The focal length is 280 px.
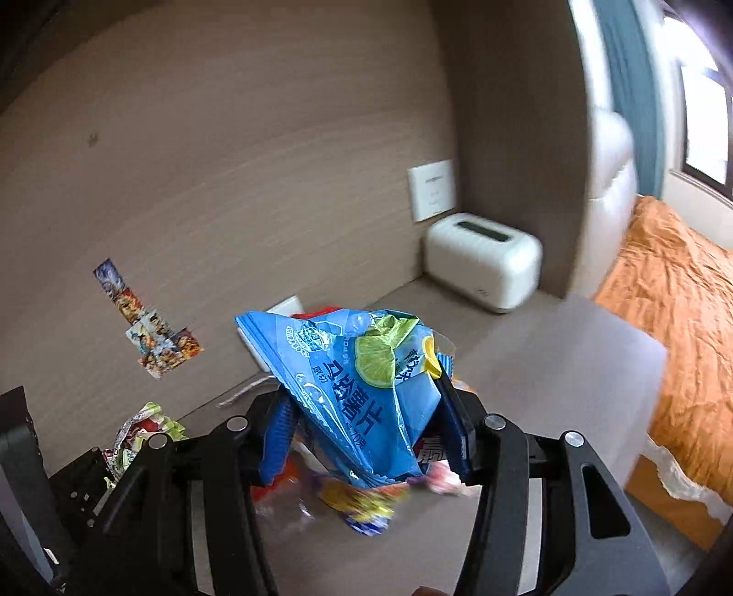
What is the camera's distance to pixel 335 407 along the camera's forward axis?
0.09 m

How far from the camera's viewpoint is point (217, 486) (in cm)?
4.7

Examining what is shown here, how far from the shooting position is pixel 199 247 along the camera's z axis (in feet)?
0.85

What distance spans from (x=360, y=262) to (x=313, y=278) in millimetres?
74

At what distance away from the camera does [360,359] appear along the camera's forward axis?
99 millimetres

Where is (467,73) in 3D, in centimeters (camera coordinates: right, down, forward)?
(15.1, -33.7, 29.2)

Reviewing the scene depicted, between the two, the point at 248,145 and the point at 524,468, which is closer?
the point at 524,468

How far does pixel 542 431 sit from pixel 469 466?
25.2 cm

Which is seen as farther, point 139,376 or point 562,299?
point 562,299

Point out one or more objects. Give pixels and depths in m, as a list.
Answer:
- desk (550, 367): 0.289 m
- blue chip bag (353, 394): 0.092 m

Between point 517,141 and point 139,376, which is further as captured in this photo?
point 517,141

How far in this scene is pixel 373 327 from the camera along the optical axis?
11.2 cm

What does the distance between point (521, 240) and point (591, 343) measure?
0.18 m

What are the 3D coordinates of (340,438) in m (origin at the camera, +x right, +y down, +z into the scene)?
(-0.008, 0.045, 0.085)

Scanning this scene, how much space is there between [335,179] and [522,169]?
0.27 metres

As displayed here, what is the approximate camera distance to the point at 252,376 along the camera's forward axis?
1.215 ft

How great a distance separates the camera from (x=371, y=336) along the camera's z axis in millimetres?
107

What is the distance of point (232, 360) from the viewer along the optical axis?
341 millimetres
